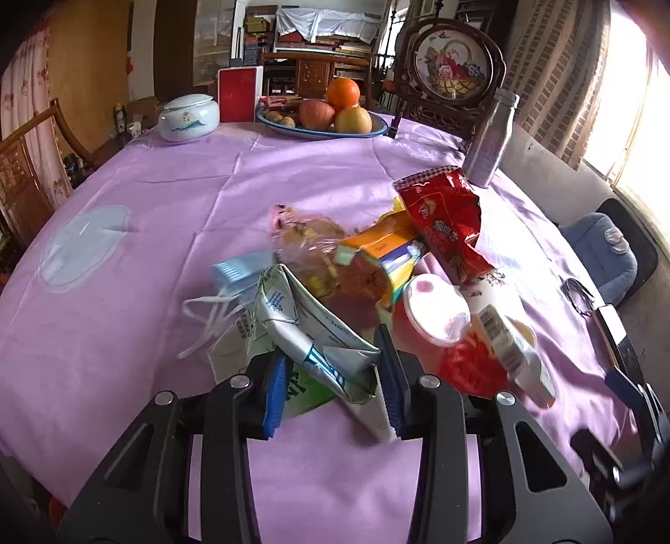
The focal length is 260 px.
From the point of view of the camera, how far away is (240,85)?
0.45 m

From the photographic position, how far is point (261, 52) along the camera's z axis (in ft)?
2.75

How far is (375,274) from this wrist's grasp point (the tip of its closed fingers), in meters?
0.05

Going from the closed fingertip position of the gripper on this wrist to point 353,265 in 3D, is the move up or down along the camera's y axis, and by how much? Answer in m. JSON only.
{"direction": "up", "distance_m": 0.037}

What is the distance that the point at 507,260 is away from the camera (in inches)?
11.40

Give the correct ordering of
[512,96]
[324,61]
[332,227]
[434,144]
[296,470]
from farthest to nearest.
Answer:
1. [324,61]
2. [434,144]
3. [512,96]
4. [332,227]
5. [296,470]

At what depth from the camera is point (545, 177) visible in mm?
976

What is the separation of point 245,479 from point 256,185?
0.32 metres

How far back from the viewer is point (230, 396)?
0.219 ft

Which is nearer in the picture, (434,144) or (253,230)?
(253,230)

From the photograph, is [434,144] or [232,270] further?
[434,144]

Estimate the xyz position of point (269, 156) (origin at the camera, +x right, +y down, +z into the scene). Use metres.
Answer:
(-0.106, -0.179, 0.376)

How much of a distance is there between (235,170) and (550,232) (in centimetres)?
56.5

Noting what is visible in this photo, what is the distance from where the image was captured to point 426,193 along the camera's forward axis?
183 mm

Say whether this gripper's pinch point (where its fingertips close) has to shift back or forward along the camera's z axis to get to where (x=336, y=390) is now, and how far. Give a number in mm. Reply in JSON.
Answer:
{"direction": "back", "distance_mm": 32}

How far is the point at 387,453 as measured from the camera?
12.7 cm

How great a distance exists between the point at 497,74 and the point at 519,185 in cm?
104.0

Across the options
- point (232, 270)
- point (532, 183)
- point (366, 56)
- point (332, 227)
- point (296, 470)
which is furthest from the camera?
point (366, 56)

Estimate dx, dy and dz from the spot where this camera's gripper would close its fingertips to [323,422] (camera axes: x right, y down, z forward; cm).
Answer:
(-0.8, 6.2, 1.0)

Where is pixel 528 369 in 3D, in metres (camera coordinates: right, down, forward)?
(0.132, 0.069, 0.130)

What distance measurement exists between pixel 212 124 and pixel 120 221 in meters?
0.31

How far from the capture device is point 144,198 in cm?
26.8

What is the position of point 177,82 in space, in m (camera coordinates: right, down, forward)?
(-1.382, -1.614, 1.481)

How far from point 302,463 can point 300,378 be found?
0.07m

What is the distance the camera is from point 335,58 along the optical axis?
36.36 inches

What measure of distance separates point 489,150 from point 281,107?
44.4cm
